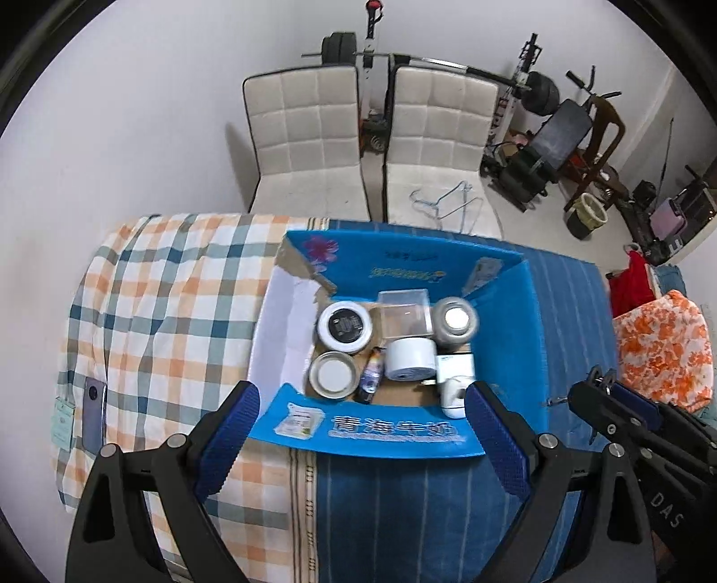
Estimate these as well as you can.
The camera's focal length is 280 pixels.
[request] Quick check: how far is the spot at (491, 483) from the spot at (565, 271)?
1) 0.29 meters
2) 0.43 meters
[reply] 2) 0.43 meters
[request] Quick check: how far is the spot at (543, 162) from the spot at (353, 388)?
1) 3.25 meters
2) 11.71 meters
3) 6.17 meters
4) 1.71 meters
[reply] 4) 1.71 meters
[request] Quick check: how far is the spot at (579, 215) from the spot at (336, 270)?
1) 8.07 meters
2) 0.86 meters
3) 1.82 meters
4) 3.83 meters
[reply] 3) 1.82 meters
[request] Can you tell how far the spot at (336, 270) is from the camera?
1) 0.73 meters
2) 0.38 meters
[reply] 2) 0.38 meters
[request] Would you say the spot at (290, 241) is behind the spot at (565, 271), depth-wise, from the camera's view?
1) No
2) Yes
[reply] 1) No
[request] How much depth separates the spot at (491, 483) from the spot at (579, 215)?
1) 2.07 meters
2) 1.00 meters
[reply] 2) 1.00 meters
